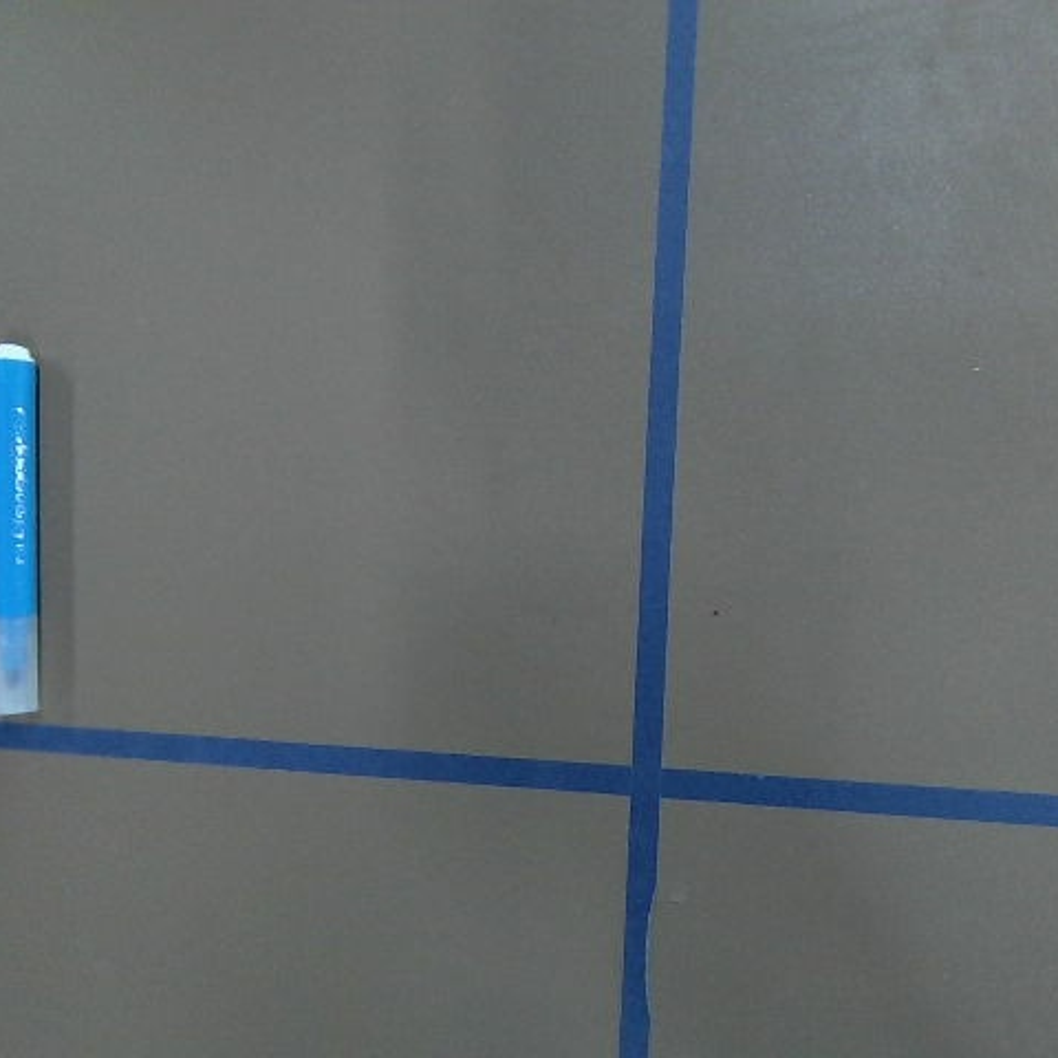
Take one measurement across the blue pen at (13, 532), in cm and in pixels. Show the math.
Actual size ~ 13.4 cm
Opposite edges: (13, 344), (13, 715)
Apparent size = 715 - 344 = 371 px
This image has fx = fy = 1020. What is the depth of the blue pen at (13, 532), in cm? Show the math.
Distance = focal length * actual size / apparent size = 1020 * 13.4 / 371 = 36.8 cm
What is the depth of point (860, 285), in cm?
33.3
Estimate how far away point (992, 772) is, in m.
0.324
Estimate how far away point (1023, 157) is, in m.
0.326
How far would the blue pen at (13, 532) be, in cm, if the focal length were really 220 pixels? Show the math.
Distance = focal length * actual size / apparent size = 220 * 13.4 / 371 = 7.9 cm
